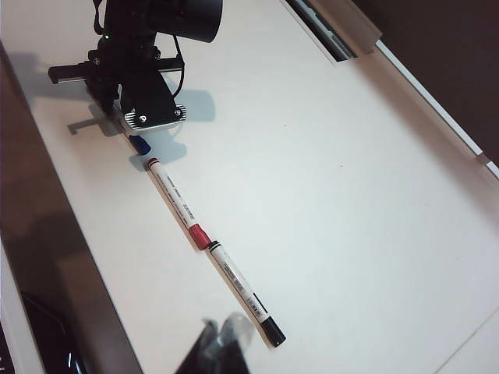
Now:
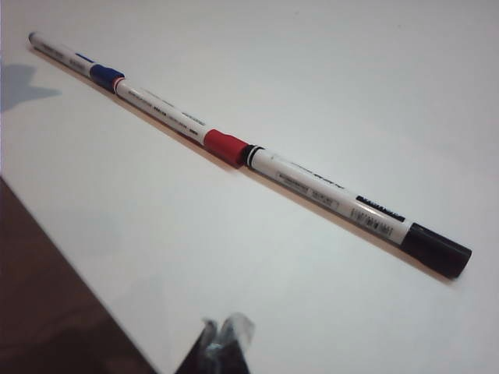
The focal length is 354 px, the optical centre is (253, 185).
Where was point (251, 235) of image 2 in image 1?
[197, 295]
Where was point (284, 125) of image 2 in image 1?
[238, 225]
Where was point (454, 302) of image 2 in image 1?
[271, 355]
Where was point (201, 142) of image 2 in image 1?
[187, 227]
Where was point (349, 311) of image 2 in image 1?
hidden
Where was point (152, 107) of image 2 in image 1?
[167, 192]
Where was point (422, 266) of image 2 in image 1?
[267, 334]
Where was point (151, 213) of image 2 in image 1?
[152, 266]
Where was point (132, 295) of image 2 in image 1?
[134, 311]
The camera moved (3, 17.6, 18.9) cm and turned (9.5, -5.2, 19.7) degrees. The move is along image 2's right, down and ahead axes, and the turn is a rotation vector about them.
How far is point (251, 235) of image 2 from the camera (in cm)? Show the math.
Same point in image 1: (197, 295)
Lens distortion: small
Without the rotation = (197, 295) rotated by (-9.5, 5.2, -19.7) degrees = (279, 370)
Shift in y = 370 - 235 = 135 px
Pixels from centre = 370 - 185 = 185 px
Depth = (focal length * move down - pixels from centre * move ahead) / shift = (354 * 17.6 - 185 * 18.9) / 135 = (6230.4 - 3496.5) / 135 = 2733.9 / 135 = 20.3 cm
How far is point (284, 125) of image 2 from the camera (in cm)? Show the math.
Same point in image 1: (238, 225)
Lens distortion: small
Without the rotation = (238, 225) rotated by (-9.5, 5.2, -19.7) degrees = (295, 282)
Shift in y = 282 - 125 = 157 px
Pixels from centre = 282 - 185 = 97 px
Depth = (focal length * move down - pixels from centre * move ahead) / shift = (354 * 17.6 - 97 * 18.9) / 157 = (6230.4 - 1833.3) / 157 = 4397.1 / 157 = 28.0 cm
